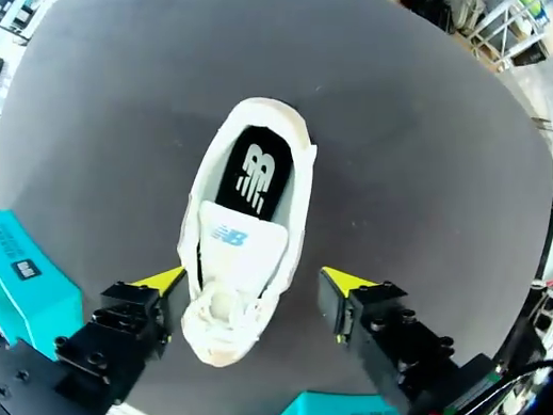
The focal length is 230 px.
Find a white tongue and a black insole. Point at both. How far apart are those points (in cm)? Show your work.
White tongue: pixel (241, 245), depth ≈ 15.3 cm
Black insole: pixel (258, 171), depth ≈ 20.5 cm
Offset in the image plane ≈ 5.6 cm
Depth offset = 20.5 − 15.3 = 5.2 cm
Straight-line distance = √(offset in the image plane² + depth offset²) = √(5.6² + 5.2²) = 7.6 cm
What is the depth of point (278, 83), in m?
0.247
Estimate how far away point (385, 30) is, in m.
0.230
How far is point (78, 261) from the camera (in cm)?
27.9
